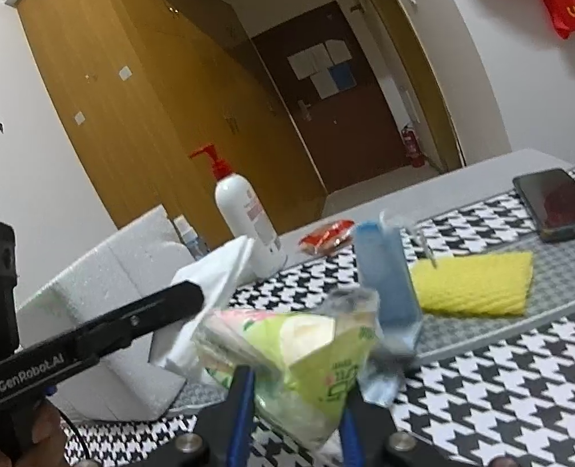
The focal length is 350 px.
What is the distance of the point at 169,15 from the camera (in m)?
1.827

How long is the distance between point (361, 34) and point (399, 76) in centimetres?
82.0

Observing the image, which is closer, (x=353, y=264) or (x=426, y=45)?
(x=353, y=264)

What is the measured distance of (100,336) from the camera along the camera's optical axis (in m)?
0.136

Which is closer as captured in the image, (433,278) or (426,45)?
(433,278)

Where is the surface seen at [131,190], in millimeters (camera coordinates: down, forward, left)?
(-238, 1643, 783)

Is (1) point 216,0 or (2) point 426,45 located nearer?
(2) point 426,45

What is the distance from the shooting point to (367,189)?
360.2 cm

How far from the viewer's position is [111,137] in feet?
5.087

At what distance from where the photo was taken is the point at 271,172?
8.291 feet

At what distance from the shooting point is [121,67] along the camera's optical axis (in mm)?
1402

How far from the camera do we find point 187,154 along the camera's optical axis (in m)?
1.530

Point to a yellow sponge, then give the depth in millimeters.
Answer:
(476, 283), 240 millimeters

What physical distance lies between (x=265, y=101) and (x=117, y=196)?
1892mm

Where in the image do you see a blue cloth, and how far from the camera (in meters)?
(385,274), 0.213 meters

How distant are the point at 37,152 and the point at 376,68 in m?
3.320

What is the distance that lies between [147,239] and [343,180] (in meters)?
3.806

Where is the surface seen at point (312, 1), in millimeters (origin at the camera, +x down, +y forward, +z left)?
(-2621, 3294, -260)

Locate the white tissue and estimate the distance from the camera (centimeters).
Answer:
[216,272], 19.5 centimeters

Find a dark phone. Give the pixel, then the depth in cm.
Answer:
(562, 203), 27.7 cm

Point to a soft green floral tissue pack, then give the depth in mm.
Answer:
[293,354], 102 mm

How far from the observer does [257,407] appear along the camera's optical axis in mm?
108
